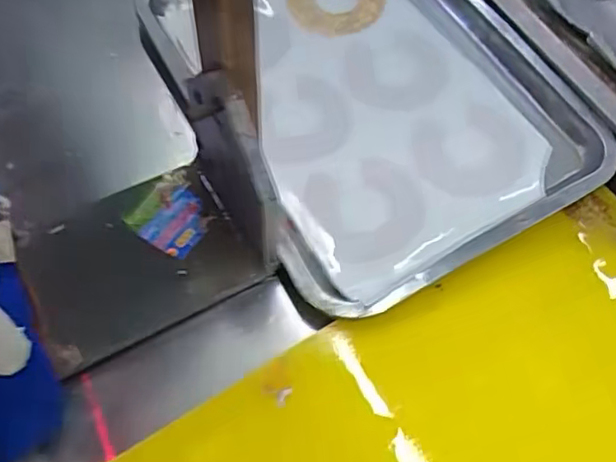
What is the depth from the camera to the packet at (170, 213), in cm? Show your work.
Edge pixels: (189, 168), (135, 233)
Physical span across the line of sight ≈ 5.5 cm
Span in pixels = √((189 - 135)² + (233 - 168)²) = 85 px
Focal length ≈ 600 px
Distance = focal length × physical span / span in pixels = 600 × 5.5 / 85 = 38.8 cm
